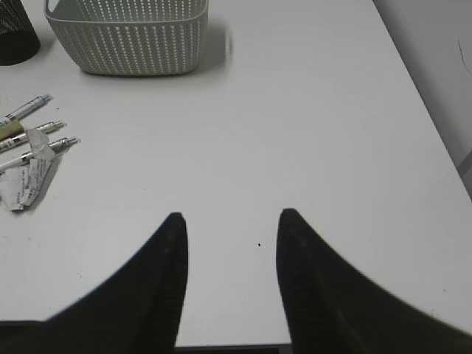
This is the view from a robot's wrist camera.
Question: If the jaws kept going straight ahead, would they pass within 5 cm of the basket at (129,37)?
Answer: no

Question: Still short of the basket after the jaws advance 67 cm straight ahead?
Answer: no

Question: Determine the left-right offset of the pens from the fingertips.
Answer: 25.2 cm to the left

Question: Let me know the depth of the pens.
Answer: 43.5 cm

